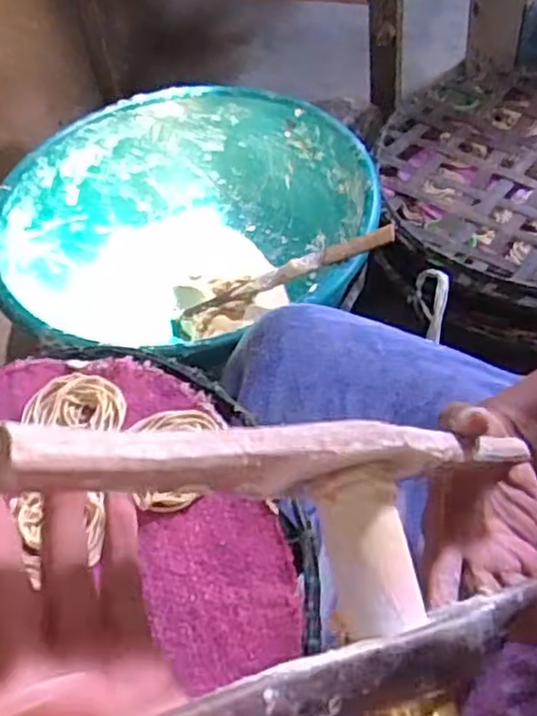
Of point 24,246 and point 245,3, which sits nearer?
point 24,246

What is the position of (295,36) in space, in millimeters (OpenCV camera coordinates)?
(52, -621, 1275)

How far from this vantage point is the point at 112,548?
26.8 centimetres

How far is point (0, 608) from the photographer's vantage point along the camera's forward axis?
0.230m

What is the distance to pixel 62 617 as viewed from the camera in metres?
0.242

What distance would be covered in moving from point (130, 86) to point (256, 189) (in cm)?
45.2

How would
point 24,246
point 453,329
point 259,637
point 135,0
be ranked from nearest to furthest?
point 259,637
point 453,329
point 24,246
point 135,0

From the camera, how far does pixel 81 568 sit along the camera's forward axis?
0.253 meters

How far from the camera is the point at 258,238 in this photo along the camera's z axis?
0.947m

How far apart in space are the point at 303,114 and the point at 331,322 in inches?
15.52

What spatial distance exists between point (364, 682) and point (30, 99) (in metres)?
0.991

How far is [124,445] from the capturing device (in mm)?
224

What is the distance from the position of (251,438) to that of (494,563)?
199 mm

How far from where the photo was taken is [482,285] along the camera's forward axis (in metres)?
0.712

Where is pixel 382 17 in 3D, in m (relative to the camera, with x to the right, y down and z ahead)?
(0.156, -0.467, 0.897)

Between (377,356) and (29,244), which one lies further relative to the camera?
(29,244)

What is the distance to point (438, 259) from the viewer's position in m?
0.710

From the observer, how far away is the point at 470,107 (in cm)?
88.0

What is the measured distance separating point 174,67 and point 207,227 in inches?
19.80

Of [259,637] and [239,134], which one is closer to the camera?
[259,637]

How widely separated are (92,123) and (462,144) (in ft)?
1.553

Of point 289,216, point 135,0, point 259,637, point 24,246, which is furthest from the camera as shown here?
point 135,0

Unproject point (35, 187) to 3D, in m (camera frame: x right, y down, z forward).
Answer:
(-0.283, -0.210, 0.845)
